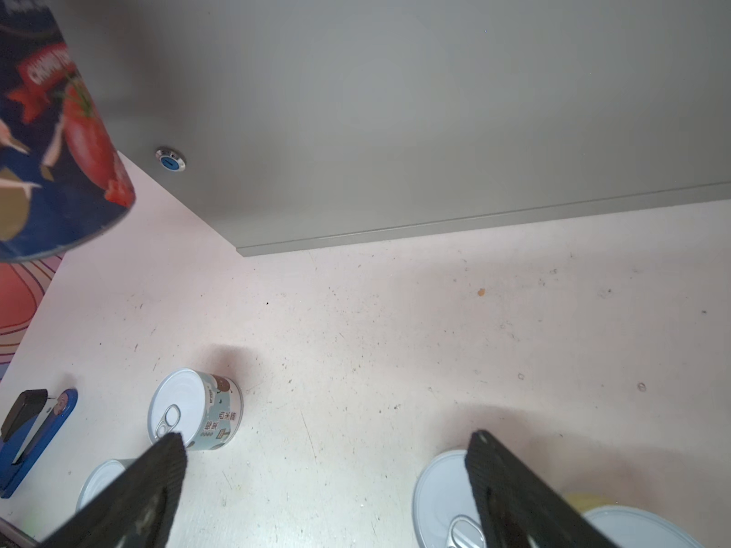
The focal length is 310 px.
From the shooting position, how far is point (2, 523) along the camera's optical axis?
35.6 cm

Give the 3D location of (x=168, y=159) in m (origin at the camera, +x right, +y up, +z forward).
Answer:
(-0.179, 0.098, 0.257)

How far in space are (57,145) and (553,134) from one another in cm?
29.6

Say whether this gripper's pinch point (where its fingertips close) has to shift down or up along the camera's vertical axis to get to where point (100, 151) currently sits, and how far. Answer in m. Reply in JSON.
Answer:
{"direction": "up", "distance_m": 0.104}

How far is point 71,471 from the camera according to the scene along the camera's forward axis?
362mm

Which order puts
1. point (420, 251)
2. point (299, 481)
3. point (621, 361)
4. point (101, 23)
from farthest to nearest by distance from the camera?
point (420, 251) → point (299, 481) → point (621, 361) → point (101, 23)

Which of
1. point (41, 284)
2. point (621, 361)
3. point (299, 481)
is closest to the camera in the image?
point (621, 361)

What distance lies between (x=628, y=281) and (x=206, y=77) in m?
0.37

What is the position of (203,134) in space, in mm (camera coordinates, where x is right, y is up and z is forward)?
(-136, 109, 239)

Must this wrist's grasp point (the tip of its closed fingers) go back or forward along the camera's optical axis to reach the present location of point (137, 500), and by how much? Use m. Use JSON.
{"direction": "back", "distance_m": 0.033}

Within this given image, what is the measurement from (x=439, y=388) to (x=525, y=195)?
183mm

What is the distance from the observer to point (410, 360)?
310 mm

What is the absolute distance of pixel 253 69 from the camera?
0.19 metres

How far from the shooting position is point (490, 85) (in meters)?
0.21

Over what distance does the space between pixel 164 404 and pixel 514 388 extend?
0.34m

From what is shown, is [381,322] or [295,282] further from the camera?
[295,282]

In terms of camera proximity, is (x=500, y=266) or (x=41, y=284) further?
(x=41, y=284)

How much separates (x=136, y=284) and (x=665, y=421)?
640 millimetres

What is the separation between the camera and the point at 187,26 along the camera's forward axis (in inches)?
6.66

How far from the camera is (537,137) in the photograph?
244 mm

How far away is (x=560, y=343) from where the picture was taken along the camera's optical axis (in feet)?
0.94

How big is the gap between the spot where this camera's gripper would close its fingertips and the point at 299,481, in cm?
24.7

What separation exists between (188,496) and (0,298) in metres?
0.60

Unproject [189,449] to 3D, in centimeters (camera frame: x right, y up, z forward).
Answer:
(-17.4, -16.3, 28.4)

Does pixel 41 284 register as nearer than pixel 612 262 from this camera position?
No

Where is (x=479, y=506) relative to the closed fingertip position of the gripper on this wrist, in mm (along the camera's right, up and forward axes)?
(46, -14, 2)

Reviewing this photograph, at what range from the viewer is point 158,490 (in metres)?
0.07
